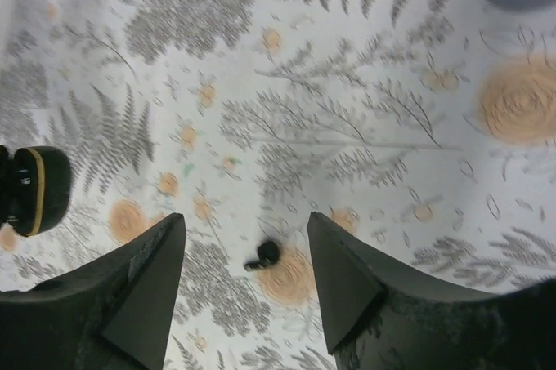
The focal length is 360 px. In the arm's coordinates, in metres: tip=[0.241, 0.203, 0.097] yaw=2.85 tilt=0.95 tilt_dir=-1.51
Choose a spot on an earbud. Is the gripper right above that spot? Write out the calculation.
Earbud: at (266, 251)
Where the gripper would land: (311, 204)
Gap right in the image ≈ -0.031 m
Gap up in the image ≈ -0.032 m
Image right, in the arm's axes = (cos(yaw), sin(yaw)) = (cos(2.85), sin(2.85)) = (-0.958, 0.287)
Image up, in the arm's axes = (-sin(yaw), cos(yaw)) = (-0.287, -0.958)
Move = gap right · image right + gap up · image up = -0.031 · (-0.958, 0.287) + (-0.032) · (-0.287, -0.958) = (0.039, 0.022) m
Target = tip + move = (0.241, 0.203) + (0.039, 0.022) = (0.280, 0.225) m
Distance to move = √(0.039² + 0.022²) = 0.045 m
Lined up (within 0.02 m)? 0.045 ≥ 0.02, so no
